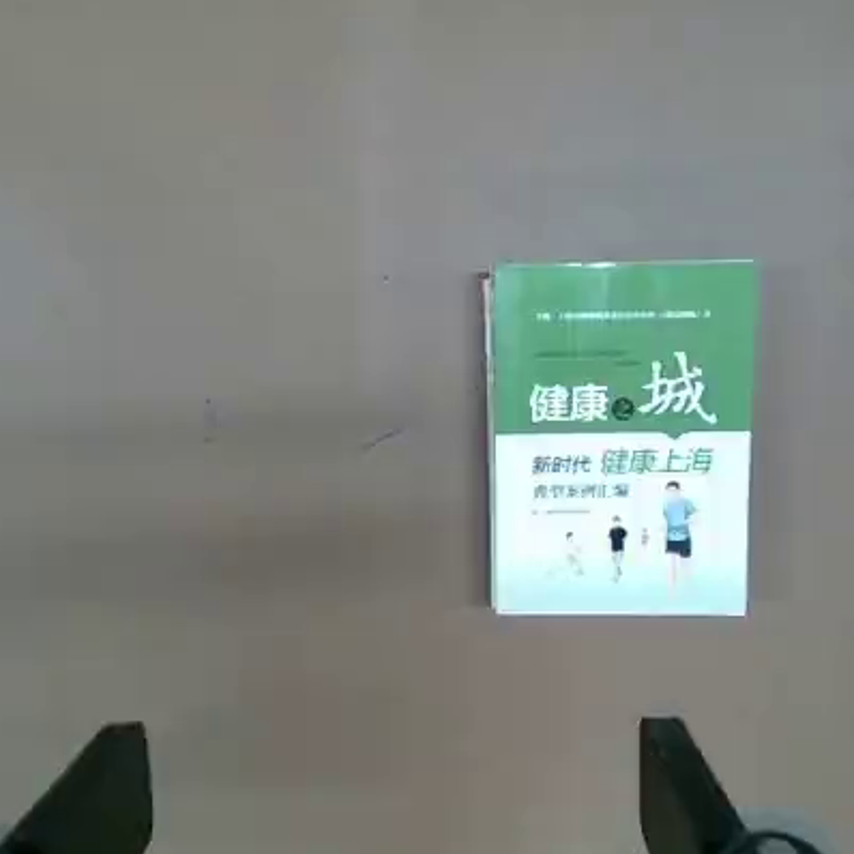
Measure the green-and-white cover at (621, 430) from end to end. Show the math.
Physical size ≈ 23.5 cm
Opposite edges: (621, 267), (621, 612)
Size in pixels = 612 - 267 = 345 px
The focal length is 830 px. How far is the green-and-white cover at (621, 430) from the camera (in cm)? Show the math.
Depth = focal length * physical size / size in pixels = 830 * 23.5 / 345 = 56.5 cm
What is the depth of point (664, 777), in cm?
12.0
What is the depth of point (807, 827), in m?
0.637
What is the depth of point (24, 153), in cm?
57.8
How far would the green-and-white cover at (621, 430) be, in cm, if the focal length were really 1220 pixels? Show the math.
Depth = focal length * physical size / size in pixels = 1220 * 23.5 / 345 = 83.1 cm
